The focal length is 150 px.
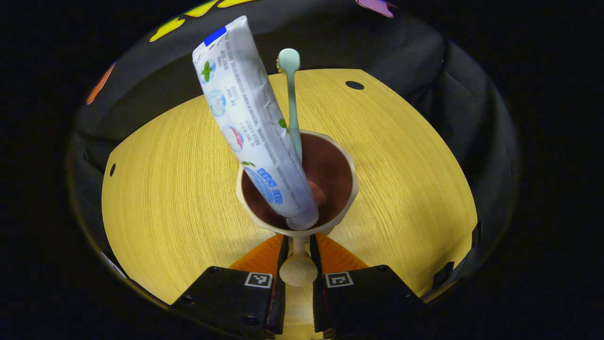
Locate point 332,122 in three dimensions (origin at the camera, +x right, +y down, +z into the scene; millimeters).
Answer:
(57, -102, 243)

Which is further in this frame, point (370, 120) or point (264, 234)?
point (370, 120)

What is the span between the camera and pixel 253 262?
0.276 ft

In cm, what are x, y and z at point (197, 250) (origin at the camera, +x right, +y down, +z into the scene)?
(-14.8, 12.4, 15.4)

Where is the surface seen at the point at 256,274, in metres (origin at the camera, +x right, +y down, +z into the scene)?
(-0.025, 0.066, 0.067)

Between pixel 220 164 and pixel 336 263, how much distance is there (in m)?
0.21

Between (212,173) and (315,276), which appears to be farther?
(212,173)

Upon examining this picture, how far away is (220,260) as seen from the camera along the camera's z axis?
152mm

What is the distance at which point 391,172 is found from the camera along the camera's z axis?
0.21 m

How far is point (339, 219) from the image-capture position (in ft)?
0.32

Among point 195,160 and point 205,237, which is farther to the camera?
point 195,160

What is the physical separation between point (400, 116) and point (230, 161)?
364 mm

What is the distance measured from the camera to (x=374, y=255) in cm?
15.6

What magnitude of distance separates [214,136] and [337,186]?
0.23m

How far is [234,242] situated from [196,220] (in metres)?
0.07

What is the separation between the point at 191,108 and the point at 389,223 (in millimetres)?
468

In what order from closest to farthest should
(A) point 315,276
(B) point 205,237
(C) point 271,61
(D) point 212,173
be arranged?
1. (A) point 315,276
2. (B) point 205,237
3. (D) point 212,173
4. (C) point 271,61

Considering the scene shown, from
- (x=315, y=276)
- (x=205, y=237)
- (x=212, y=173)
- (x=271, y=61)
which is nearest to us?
(x=315, y=276)

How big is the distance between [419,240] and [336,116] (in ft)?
0.92

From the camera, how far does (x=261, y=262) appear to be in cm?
8.4

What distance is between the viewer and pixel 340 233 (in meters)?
0.17

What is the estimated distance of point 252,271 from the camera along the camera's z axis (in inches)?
2.90

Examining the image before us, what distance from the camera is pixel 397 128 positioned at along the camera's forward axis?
0.816ft
